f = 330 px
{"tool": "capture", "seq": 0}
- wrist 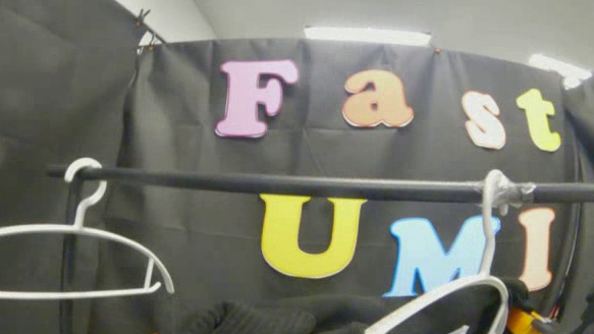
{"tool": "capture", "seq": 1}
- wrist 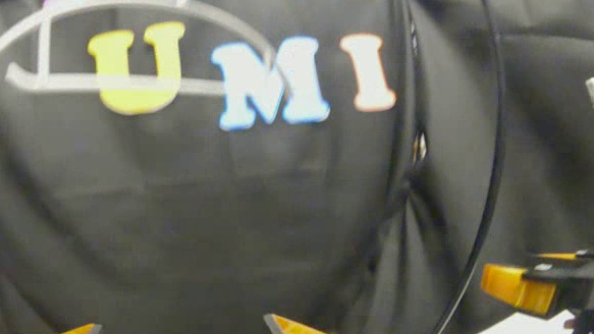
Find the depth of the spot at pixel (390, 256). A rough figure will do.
Somewhere near 49 inches.
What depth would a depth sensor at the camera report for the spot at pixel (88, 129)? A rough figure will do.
I'd say 33 inches.
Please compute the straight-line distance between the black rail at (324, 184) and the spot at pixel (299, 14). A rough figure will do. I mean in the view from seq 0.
Approximately 114 inches.
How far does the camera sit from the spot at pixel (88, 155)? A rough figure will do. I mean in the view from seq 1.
About 33 inches from the camera.
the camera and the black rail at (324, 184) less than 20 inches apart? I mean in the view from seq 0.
yep
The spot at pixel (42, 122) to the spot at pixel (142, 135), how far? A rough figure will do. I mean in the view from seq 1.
Roughly 14 inches.
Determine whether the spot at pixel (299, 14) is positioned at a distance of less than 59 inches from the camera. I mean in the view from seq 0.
nope
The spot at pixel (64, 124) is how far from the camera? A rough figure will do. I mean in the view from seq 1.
Its depth is about 32 inches.
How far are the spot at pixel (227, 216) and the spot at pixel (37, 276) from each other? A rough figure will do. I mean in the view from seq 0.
About 24 inches, straight-line.
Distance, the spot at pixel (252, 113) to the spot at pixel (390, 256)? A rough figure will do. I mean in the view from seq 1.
Close to 33 inches.
